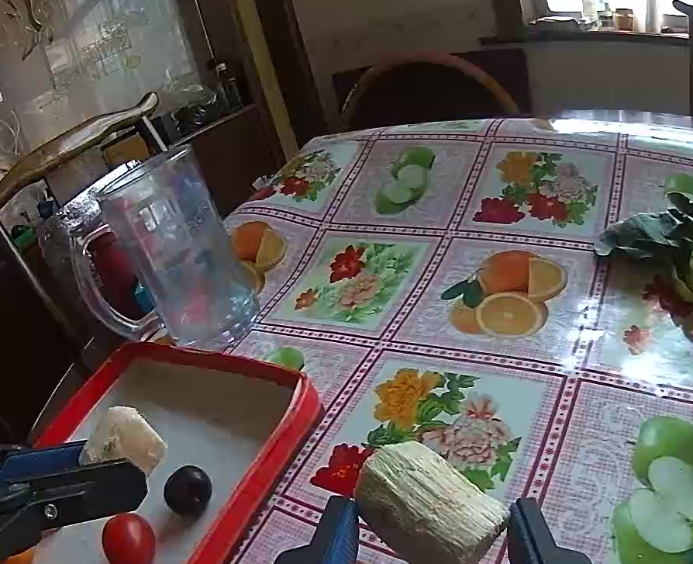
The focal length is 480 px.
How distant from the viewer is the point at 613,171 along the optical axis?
1.156 ft

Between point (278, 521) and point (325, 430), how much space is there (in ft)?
0.197

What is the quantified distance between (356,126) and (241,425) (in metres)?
1.821

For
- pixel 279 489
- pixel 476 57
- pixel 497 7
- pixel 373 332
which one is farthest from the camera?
pixel 476 57

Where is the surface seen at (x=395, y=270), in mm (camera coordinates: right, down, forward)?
(38, -9, 371)

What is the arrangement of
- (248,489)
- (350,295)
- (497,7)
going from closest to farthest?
1. (248,489)
2. (350,295)
3. (497,7)

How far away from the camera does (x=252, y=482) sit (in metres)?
0.207

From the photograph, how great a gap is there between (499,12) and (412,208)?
136.2 cm

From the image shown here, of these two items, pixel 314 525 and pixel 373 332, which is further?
pixel 373 332

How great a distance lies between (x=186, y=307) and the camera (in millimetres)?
355

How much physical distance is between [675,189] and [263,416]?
0.354m

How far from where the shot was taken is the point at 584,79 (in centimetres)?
130.5

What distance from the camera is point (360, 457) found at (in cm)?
23.3

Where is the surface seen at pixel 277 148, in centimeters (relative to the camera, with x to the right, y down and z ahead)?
(-26.2, -49.2, 169.4)

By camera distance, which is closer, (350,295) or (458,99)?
(350,295)

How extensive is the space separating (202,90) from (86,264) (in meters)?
1.290

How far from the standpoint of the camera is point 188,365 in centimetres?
32.7

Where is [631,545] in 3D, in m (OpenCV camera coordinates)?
(0.113, 0.102, 0.144)

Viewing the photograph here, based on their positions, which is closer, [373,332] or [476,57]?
[373,332]

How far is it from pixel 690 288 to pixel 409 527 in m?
0.244

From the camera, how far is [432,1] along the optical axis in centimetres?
148.8

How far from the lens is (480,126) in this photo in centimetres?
45.0

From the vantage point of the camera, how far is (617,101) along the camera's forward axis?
126.4 centimetres
